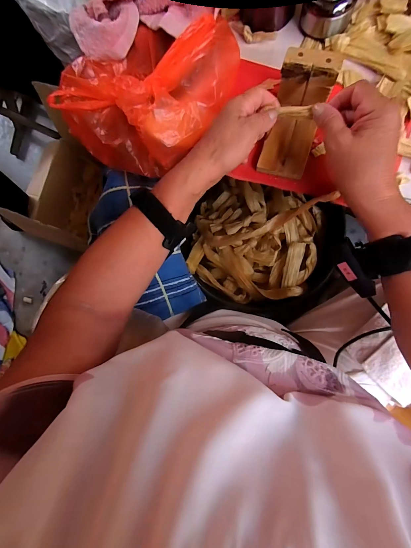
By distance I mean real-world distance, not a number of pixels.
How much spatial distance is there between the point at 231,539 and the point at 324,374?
6.74 inches

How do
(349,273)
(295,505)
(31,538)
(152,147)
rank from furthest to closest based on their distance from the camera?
(152,147) > (349,273) > (295,505) > (31,538)

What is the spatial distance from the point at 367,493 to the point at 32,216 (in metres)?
0.899

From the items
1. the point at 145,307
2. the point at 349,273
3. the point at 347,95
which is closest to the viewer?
the point at 347,95

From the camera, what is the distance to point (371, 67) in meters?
0.327

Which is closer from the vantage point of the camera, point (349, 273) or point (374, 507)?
point (374, 507)

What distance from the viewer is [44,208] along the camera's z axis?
76.9cm

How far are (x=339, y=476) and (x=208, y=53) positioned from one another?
42.6 centimetres

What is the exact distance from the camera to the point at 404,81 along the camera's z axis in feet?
1.031

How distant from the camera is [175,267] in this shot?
0.445 metres

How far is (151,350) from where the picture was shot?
238 mm

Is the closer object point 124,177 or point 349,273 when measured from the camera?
point 349,273

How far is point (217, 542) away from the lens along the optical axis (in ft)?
0.399

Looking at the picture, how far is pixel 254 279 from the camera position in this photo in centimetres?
53.0

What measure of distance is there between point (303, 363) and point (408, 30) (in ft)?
1.350

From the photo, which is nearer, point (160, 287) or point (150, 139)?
point (150, 139)

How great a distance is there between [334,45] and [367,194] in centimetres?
23.2

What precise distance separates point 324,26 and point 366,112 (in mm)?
193

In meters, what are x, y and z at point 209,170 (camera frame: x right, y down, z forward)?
(0.005, -0.109, 0.271)

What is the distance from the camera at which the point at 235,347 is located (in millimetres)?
268

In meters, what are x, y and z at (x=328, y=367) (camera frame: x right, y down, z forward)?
(0.126, 0.096, 0.264)

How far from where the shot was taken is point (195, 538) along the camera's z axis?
121mm

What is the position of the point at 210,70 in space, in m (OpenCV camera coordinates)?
(0.006, -0.248, 0.313)
